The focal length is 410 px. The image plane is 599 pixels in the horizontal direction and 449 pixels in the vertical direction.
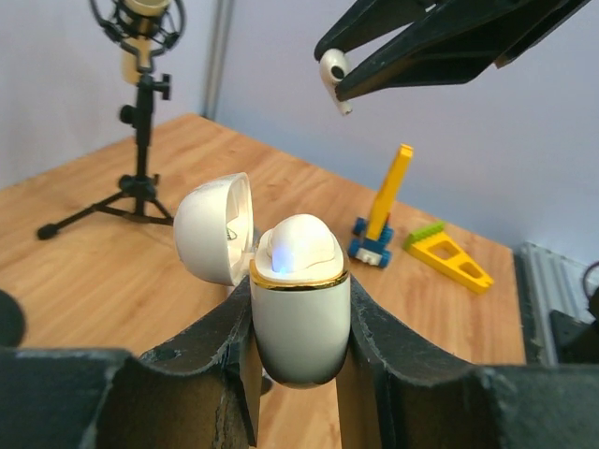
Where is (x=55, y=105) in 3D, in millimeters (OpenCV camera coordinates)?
(-331, -162, 551)

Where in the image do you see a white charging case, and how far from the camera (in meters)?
(299, 299), 0.079 meters

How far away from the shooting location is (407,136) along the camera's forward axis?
31.04 inches

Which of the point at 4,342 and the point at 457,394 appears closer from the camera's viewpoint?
the point at 457,394

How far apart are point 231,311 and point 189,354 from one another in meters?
0.03

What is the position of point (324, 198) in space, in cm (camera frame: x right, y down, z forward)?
(4.4, -4.6, 72.5)

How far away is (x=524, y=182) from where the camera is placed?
0.75 metres

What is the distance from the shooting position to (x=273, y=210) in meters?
0.65

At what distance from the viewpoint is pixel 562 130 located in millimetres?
691

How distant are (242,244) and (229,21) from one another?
2.679 feet

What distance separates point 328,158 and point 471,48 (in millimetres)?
681

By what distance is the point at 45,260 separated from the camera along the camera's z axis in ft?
1.48

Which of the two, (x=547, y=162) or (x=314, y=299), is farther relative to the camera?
(x=547, y=162)

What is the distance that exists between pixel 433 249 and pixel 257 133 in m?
0.46

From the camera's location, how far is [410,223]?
2.409 ft

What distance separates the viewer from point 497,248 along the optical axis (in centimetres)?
74.5

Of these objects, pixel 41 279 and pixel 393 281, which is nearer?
pixel 41 279

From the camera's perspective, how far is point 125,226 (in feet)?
1.73
